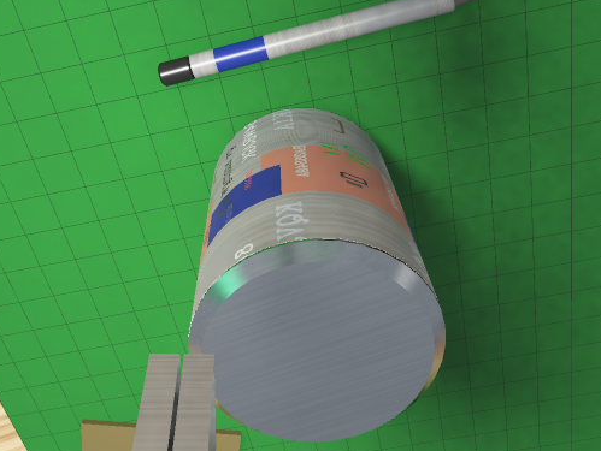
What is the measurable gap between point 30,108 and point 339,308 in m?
0.160

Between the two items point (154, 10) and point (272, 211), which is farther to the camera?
point (154, 10)

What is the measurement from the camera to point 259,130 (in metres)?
0.250

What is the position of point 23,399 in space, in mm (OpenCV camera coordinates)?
(-143, 90, 337)

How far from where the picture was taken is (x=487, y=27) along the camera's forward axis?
25.4cm

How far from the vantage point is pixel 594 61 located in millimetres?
263

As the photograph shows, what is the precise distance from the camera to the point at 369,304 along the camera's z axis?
18.0 centimetres

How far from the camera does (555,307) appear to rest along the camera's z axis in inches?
12.70

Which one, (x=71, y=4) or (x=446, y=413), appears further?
(x=446, y=413)

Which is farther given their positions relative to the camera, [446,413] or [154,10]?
[446,413]

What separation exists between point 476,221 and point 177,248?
134 mm

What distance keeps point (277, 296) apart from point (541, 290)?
18.5cm

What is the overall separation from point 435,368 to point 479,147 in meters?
0.118

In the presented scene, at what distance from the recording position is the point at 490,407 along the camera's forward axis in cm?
35.4

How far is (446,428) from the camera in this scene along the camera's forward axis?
1.182 feet

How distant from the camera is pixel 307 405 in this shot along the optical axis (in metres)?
0.197

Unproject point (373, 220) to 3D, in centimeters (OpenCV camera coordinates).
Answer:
(2.1, -0.1, 19.1)
